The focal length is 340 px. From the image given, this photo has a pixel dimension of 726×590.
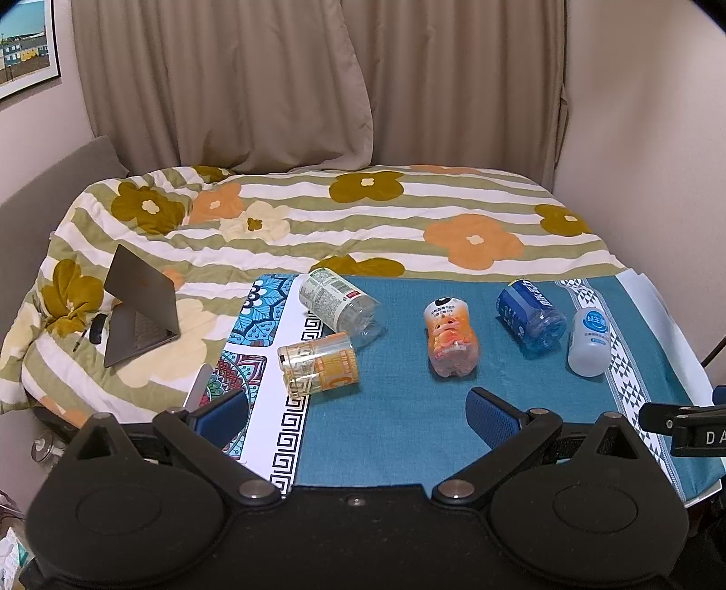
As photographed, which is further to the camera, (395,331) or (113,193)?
(113,193)

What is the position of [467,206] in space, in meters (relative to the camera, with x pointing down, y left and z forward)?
(-0.361, -0.368, 1.045)

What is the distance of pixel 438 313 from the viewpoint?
39.4 cm

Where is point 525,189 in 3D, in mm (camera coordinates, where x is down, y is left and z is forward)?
(-499, -676, 1169)

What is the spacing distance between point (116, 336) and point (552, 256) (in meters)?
1.188

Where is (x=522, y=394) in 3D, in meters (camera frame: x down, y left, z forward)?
(0.095, -0.197, 0.361)

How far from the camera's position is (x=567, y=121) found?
1.080 m

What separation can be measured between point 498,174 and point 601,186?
0.453 metres

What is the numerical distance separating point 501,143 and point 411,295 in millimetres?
1278

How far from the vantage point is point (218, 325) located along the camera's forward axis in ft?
2.392

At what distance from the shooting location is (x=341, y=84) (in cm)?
107.5

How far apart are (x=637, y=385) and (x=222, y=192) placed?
1.398m

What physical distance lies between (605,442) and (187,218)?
1.362 metres

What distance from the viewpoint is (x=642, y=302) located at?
1.430 ft

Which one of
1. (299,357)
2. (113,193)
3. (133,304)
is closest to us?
(299,357)

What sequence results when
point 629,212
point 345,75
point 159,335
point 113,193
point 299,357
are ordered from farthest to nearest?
point 345,75 → point 113,193 → point 629,212 → point 159,335 → point 299,357

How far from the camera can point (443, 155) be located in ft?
4.575

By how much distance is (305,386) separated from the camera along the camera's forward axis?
13.74 inches

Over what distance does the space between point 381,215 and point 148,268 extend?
71.0 cm

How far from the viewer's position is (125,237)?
0.929m

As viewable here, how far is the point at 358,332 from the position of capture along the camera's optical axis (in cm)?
42.4

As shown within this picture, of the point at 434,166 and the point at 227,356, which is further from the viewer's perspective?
the point at 434,166

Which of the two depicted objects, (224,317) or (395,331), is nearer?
(395,331)
